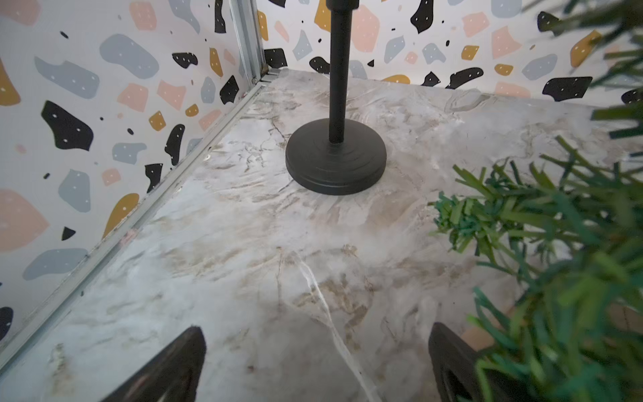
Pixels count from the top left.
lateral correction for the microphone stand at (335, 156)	right
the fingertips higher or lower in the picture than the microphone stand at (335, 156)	lower
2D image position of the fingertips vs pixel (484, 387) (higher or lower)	higher
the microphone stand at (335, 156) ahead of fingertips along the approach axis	6.8 inches
